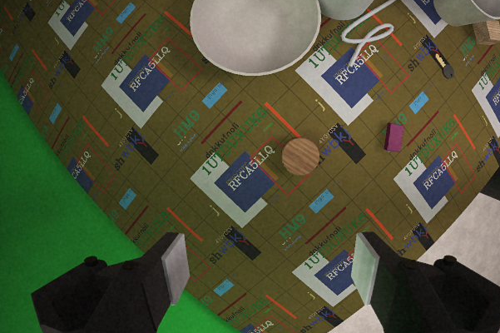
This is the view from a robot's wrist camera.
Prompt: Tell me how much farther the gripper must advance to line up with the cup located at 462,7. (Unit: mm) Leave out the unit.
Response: 177

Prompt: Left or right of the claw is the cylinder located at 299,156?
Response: right

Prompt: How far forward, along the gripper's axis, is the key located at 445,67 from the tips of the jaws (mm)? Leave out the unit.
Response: 236

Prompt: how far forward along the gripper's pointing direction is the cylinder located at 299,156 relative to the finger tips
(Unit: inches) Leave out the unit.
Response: 8.5

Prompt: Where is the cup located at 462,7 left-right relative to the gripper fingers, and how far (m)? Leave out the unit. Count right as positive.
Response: +0.242

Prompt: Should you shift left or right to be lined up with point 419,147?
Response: right

